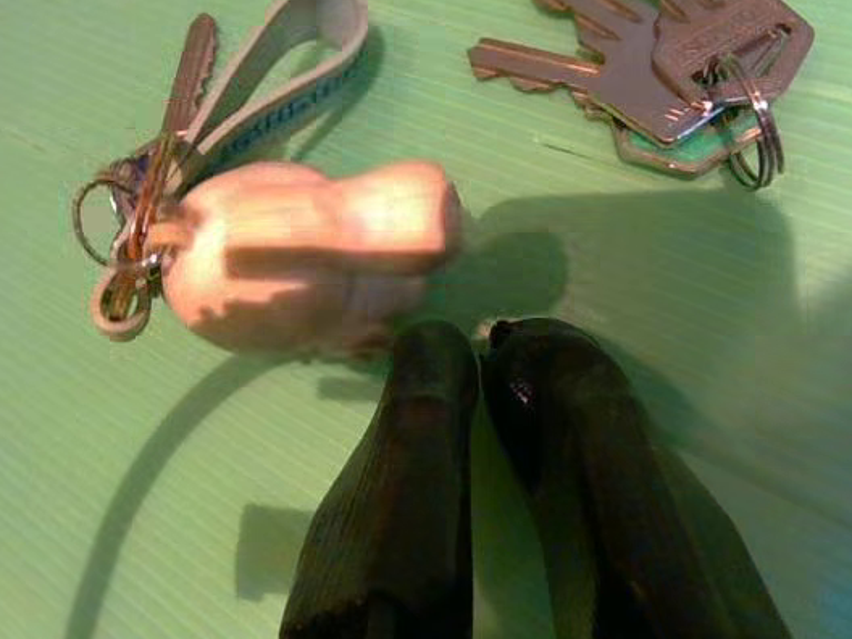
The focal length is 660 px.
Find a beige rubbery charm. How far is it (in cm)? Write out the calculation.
Position in the image: (289, 260)
Endpoints: (163, 258), (449, 258)
Span in pixels = 449 − 163 = 286 px
Real span ≈ 3.9 cm
Distance from the camera = focal length × real span / span in pixels = 660 × 3.9 / 286 = 9.0 cm
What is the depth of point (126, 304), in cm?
9.2
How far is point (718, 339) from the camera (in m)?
0.100
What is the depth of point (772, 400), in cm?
9.7
